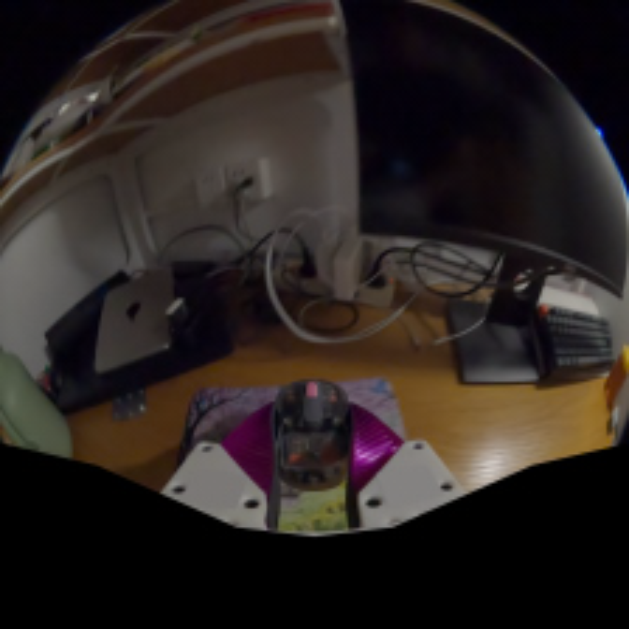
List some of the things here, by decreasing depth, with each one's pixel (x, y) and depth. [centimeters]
- white wall socket: [209, 186]; 45.0 cm
- white wall socket: [254, 169]; 41.8 cm
- silver laptop: [133, 327]; 34.1 cm

